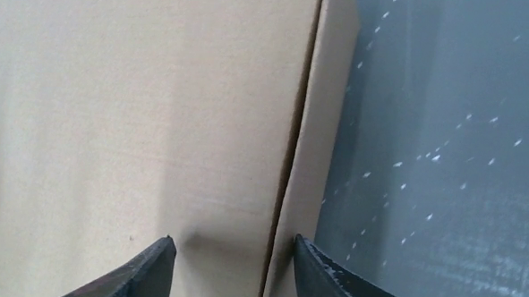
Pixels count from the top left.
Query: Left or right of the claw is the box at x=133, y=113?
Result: left
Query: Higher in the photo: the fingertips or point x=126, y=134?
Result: point x=126, y=134
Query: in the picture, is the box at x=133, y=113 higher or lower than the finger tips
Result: higher
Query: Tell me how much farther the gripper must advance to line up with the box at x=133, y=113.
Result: about 61 mm
